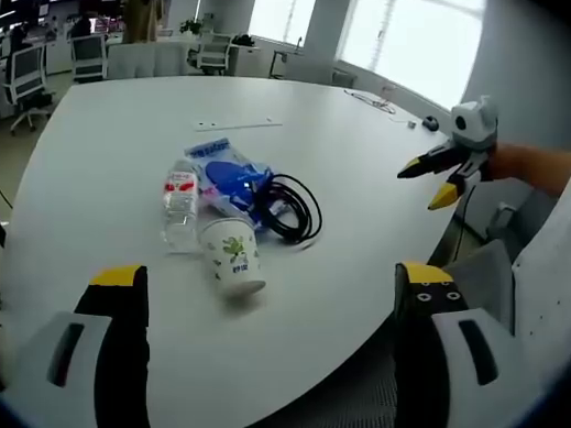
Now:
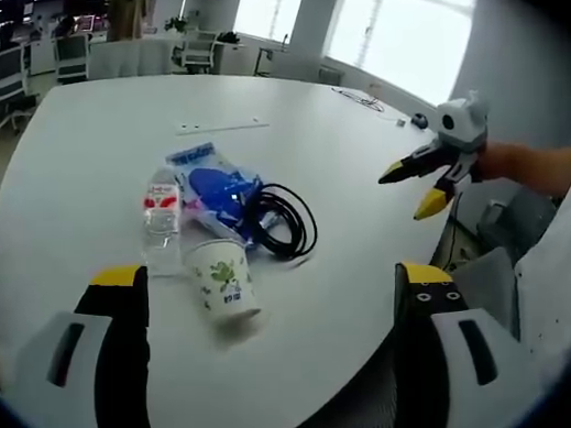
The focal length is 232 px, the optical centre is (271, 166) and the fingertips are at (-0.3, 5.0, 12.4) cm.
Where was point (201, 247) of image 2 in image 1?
[215, 224]
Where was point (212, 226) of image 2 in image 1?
[226, 209]
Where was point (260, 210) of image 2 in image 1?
[269, 198]
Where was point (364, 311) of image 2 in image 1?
[366, 293]
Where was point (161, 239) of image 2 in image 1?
[180, 217]
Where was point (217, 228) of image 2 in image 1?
[230, 211]
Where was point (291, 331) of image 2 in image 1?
[294, 307]
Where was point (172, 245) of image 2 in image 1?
[189, 224]
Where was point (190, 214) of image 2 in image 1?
[206, 199]
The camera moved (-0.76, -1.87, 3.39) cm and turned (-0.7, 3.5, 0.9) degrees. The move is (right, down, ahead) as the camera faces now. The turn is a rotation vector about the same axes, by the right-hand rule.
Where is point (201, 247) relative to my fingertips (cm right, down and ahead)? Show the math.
Match in image 1: (215, 224)
Lens distortion: too large to triangulate
Estimated depth ~ 22.4 cm
Right of the camera ~ -7.3 cm
Down from the camera ~ 8.4 cm
Offset = (right, down, depth) - fingertips = (-7.3, 8.4, 22.4) - (-0.3, 5.0, 12.4) = (-7.0, 3.4, 10.0) cm
Between the fingers? no
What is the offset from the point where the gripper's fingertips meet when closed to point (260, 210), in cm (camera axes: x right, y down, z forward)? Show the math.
Match in image 1: (269, 198)
Lens distortion: small
With the camera's turn undone = (269, 198) rotated by (0.7, -3.5, -0.9) degrees = (255, 195)
Disparity in y = 195 - 210 = -15 px
Pixels from centre = 195 - 166 = 29 px
Depth = (focal length * move down - pixels from centre * move ahead) / disparity = (232 * (-1.87) - 29 * 3.39) / (-15) = (-433.84 - 98.31) / (-15) = -532.15 / (-15) = 35.5 cm
Right of the camera = (x - centre x) * depth / focal length = (260 - 271) * 35.5 / 232 = -1.7 cm
Down from the camera = (y - centre y) * depth / focal length = (210 - 166) * 35.5 / 232 = 6.7 cm
Offset = (right, down, depth) - fingertips = (-1.7, 6.7, 35.5) - (-0.3, 5.0, 12.4) = (-1.4, 1.7, 23.1) cm
Between the fingers? no
